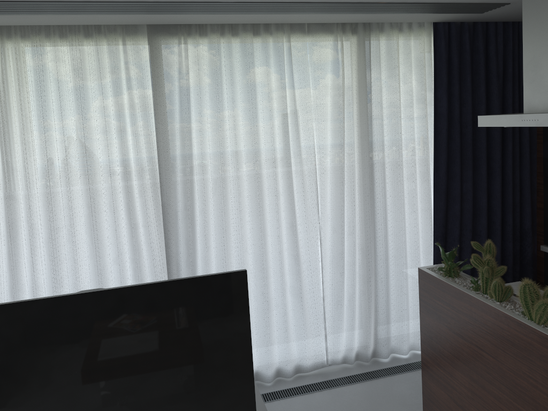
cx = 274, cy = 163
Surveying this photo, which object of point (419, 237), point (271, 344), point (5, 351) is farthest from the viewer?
point (419, 237)

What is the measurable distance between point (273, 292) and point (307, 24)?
6.39 ft

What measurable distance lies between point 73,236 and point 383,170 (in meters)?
2.22

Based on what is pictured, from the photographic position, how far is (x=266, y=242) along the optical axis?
3353 millimetres

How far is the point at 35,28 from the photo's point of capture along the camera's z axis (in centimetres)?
291

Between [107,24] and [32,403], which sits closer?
[32,403]

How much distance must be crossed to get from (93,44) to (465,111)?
107 inches

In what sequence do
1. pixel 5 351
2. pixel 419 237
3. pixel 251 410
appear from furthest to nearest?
1. pixel 419 237
2. pixel 251 410
3. pixel 5 351

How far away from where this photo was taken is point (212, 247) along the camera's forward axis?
3316 millimetres

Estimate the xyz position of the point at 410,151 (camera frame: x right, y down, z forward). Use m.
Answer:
(1.05, -0.09, 3.61)

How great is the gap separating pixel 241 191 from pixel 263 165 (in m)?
0.25

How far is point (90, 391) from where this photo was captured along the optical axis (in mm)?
1842

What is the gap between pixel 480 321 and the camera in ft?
7.67

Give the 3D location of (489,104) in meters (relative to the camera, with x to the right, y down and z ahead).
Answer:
(1.70, -0.47, 3.71)

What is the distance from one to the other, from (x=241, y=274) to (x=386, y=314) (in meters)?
2.07

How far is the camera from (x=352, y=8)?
2865 millimetres

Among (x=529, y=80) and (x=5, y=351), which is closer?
(x=5, y=351)

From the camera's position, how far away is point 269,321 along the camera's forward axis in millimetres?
3390

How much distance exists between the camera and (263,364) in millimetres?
3430

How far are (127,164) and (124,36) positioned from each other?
0.82m

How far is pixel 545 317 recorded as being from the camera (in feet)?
6.49

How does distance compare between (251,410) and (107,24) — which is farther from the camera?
(107,24)

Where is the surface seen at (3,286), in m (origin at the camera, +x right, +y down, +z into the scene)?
(-1.72, 0.78, 3.01)
